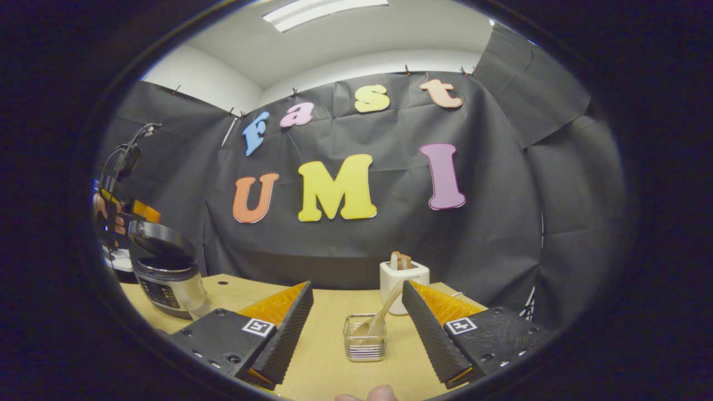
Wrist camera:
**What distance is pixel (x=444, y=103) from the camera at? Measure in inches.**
25.6 inches

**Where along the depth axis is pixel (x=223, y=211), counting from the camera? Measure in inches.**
37.1 inches

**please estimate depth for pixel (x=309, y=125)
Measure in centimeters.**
87.1 centimeters

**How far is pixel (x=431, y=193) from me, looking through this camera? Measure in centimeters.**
66.0 centimeters

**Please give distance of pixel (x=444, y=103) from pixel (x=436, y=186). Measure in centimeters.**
50.9 centimeters

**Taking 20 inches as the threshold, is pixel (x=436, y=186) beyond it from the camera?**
yes

